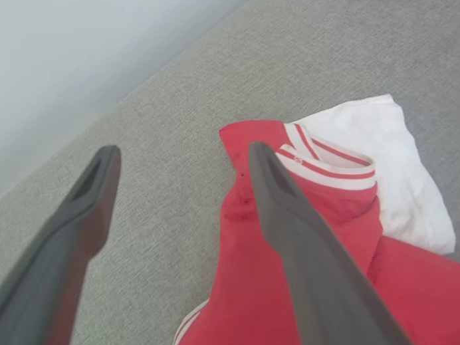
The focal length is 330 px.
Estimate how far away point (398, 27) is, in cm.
31.0
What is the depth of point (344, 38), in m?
0.320
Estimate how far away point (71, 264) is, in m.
0.070
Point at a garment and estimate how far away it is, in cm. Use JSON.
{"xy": [362, 123], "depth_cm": 26.8}
